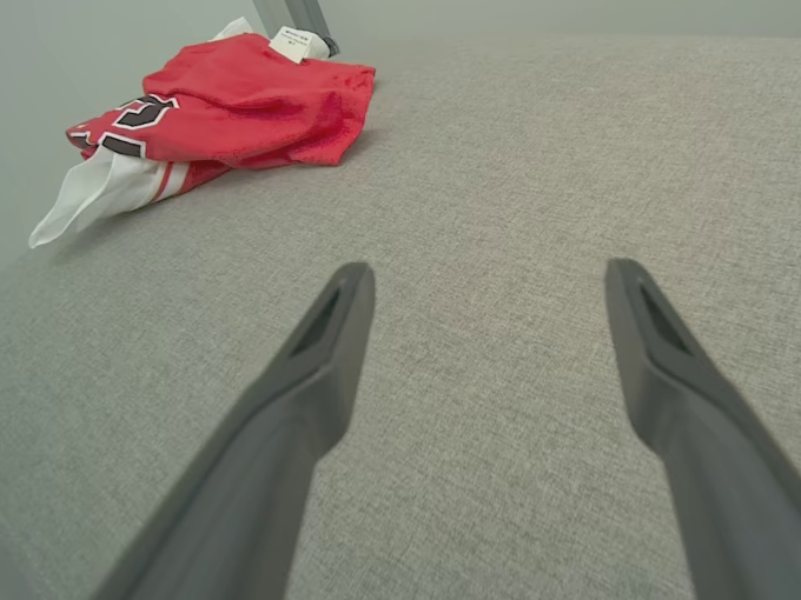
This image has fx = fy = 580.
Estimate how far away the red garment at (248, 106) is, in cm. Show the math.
Actual size ≈ 21.2 cm
Opposite edges: (71, 139), (372, 84)
Size in pixels = √((372 − 71)² + (139 − 84)²) = 306 px
Distance from the camera = focal length × actual size ÷ size in pixels = 580 × 21.2 ÷ 306 = 40.2 cm
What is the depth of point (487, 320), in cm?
23.8
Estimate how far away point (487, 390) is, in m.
0.21
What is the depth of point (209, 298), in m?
0.30
